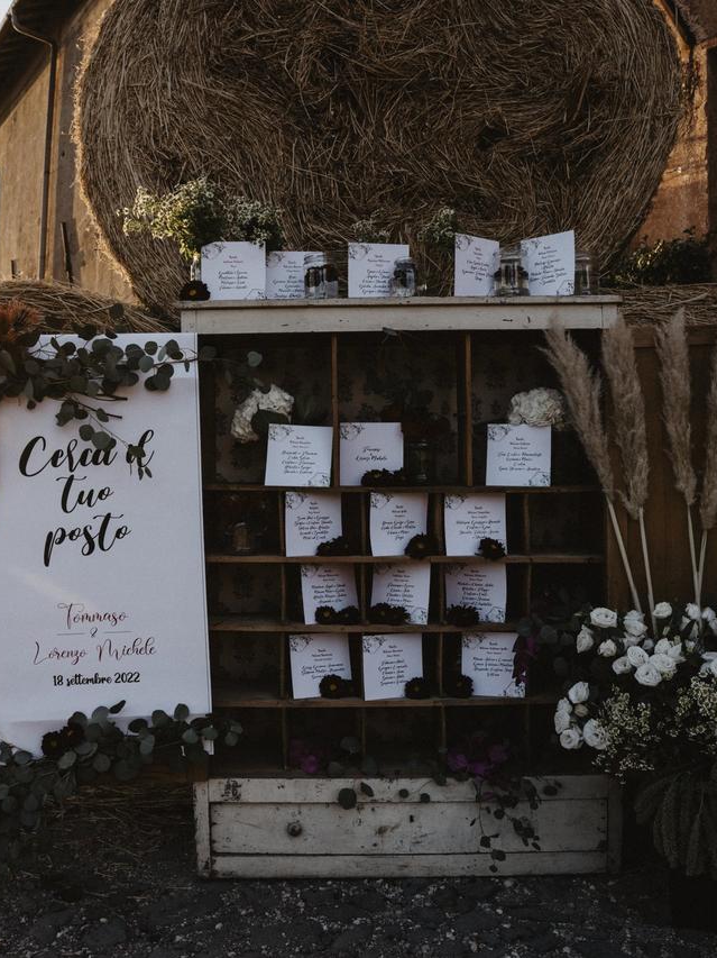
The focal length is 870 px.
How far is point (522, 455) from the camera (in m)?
2.97
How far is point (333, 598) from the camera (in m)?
3.02
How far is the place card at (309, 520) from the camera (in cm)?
298.8
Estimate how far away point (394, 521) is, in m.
2.98
